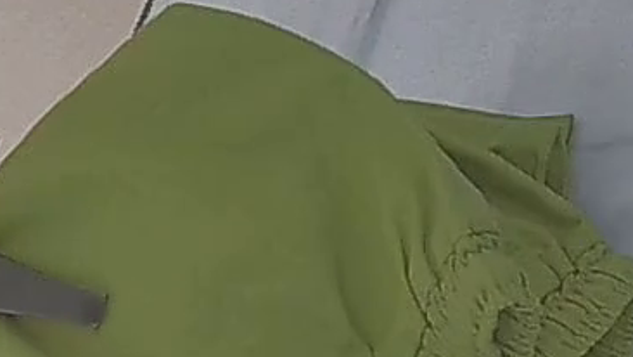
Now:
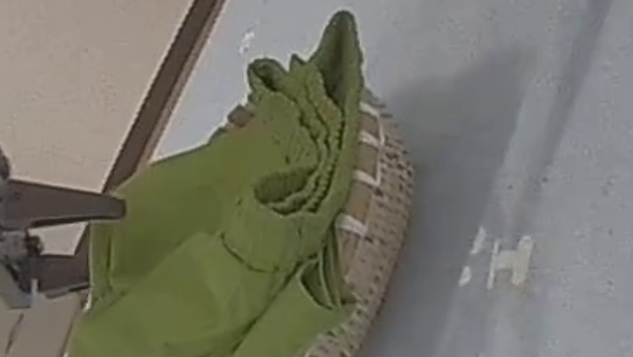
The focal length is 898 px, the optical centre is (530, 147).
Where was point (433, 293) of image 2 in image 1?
hidden
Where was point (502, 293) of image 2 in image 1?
hidden
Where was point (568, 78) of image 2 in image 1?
hidden
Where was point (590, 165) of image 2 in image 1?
hidden
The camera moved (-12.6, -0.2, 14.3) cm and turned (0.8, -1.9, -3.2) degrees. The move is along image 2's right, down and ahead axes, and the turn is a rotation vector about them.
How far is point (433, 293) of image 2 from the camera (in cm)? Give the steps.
Same point in image 1: hidden, so can't triangulate
Depth ≈ 49.4 cm
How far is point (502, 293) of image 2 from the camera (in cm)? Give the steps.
Same point in image 1: hidden, so can't triangulate
Depth ≈ 44.7 cm
